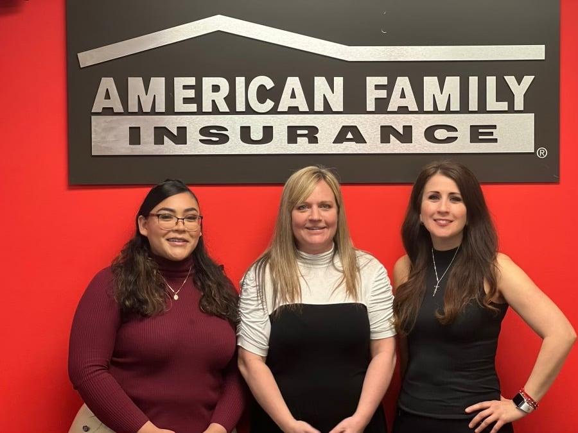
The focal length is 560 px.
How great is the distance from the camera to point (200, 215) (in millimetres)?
2295

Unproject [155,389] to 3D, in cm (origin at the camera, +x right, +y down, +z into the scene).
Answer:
(-50, 65, 208)

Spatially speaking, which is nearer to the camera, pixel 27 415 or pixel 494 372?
pixel 494 372

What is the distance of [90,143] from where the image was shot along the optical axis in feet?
8.44

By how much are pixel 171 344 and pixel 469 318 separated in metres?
1.12

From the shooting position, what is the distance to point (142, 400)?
6.82ft

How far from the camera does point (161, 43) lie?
8.38 ft

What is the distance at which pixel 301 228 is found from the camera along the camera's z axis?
2201 mm

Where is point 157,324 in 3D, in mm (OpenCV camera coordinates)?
(-496, 410, 2102)

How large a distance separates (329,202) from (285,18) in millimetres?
935

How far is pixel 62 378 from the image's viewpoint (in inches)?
103

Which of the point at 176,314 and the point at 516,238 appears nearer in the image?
the point at 176,314

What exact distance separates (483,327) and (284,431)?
0.85 metres

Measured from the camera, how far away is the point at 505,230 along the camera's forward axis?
2.60 metres

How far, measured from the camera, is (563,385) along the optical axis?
2619 mm

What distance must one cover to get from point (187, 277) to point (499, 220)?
1450mm

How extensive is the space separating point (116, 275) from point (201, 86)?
96 cm

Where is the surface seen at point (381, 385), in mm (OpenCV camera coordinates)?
(353, 646, 2131)

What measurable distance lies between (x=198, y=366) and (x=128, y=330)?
0.98ft

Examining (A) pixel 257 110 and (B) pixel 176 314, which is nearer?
(B) pixel 176 314

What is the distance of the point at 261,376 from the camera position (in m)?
2.11
